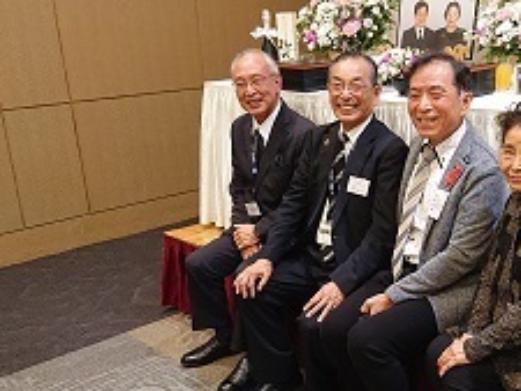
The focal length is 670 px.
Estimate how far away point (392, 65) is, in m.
3.10
